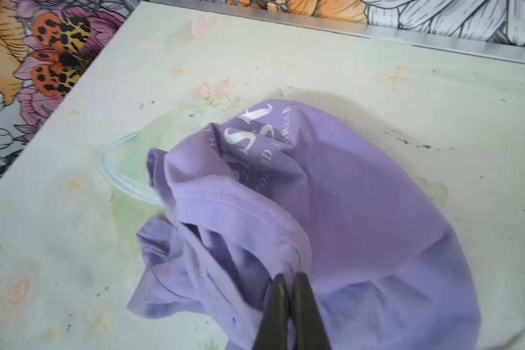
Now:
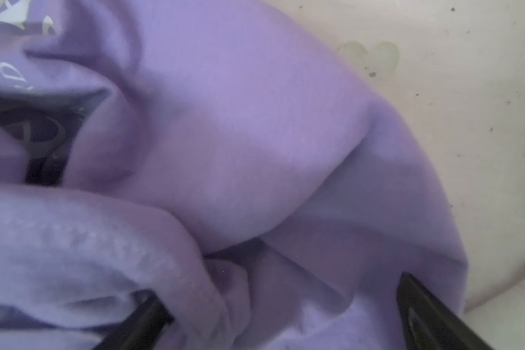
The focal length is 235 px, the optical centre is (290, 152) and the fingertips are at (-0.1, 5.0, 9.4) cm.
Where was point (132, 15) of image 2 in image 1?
[318, 142]
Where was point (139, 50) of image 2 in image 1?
[316, 158]
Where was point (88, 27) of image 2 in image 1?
[301, 144]
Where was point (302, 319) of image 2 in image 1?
[380, 333]
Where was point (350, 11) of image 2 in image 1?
[422, 159]
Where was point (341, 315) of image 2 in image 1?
[402, 337]
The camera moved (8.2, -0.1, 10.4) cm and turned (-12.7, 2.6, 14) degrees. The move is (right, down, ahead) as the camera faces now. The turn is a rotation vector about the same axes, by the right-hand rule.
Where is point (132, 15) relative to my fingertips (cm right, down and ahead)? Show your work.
Match in image 1: (318, 142)
Lens distortion: small
Without the rotation = (318, 142) rotated by (12.7, -2.6, -14) degrees = (298, 84)
Disparity in x = 298 - 132 = 166 px
Pixels from centre = 298 - 290 = 8 px
Depth = (focal length * move right - pixels from centre * move ahead) / disparity = (235 * 8.2 - 8 * 10.4) / 166 = (1927 - 83.2) / 166 = 1843.8 / 166 = 11.1 cm
Right of the camera: about -7.5 cm
Down from the camera: about -6.1 cm
From the fingertips = (right, down, depth) - fingertips = (-7.5, -6.1, 11.1) - (-0.1, 5.0, 9.4) = (-7.4, -11.1, 1.7) cm
Between the fingers? no
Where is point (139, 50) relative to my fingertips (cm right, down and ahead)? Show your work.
Match in image 1: (316, 158)
Lens distortion: small
Without the rotation = (316, 158) rotated by (12.7, -2.6, -14) degrees = (300, 101)
Disparity in x = 300 - 139 = 161 px
Pixels from centre = 300 - 290 = 10 px
Depth = (focal length * move right - pixels from centre * move ahead) / disparity = (235 * 8.2 - 10 * 10.4) / 161 = (1927 - 104) / 161 = 1823 / 161 = 11.3 cm
Right of the camera: about -7.2 cm
Down from the camera: about -4.6 cm
From the fingertips = (right, down, depth) - fingertips = (-7.2, -4.6, 11.3) - (-0.1, 5.0, 9.4) = (-7.1, -9.6, 1.9) cm
Between the fingers? no
